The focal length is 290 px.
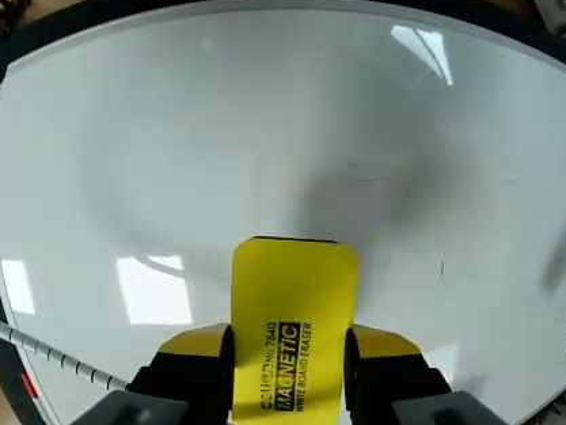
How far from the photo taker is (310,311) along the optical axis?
0.096 metres

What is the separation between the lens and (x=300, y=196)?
0.674 feet

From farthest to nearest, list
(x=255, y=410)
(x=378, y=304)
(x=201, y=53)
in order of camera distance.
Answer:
(x=378, y=304)
(x=201, y=53)
(x=255, y=410)

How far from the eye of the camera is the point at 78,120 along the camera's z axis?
0.189 m

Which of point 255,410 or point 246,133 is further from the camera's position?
point 246,133

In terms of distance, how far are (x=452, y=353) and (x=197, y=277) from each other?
0.252 m

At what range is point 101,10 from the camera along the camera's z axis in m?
0.183

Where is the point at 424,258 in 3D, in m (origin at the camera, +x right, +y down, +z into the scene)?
(0.117, 0.039, 0.215)

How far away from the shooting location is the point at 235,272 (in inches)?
3.90

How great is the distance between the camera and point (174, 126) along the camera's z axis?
0.196 m

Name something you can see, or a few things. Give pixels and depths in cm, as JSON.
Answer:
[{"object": "whiteboard", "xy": [257, 117], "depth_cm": 20.0}, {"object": "eraser", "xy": [295, 336], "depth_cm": 9.5}]

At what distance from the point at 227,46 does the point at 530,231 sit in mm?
347

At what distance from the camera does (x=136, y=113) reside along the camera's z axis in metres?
0.193

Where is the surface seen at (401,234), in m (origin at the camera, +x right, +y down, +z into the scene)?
(0.093, 0.018, 0.212)

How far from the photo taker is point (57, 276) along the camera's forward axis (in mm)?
195

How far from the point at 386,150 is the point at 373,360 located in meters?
0.170

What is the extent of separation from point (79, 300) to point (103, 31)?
243 mm

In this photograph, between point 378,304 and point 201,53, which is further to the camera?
point 378,304
